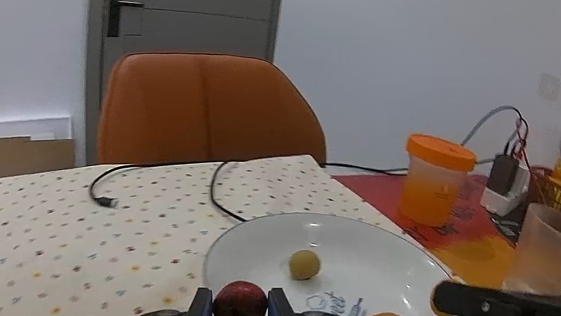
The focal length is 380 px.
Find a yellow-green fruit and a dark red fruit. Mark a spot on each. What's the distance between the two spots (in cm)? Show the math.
Yellow-green fruit: pixel (305, 264), depth ≈ 30.9 cm
Dark red fruit: pixel (241, 302), depth ≈ 13.9 cm
Gap in the image plane ≈ 5.4 cm
Depth gap = 30.9 - 13.9 = 17.0 cm
Total distance = √(gap in the image plane² + depth gap²) = √(5.4² + 17.0²) = 17.8 cm
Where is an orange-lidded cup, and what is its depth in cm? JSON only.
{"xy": [442, 164], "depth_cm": 42.1}
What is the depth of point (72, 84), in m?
1.449
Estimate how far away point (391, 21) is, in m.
1.017
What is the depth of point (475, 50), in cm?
76.1
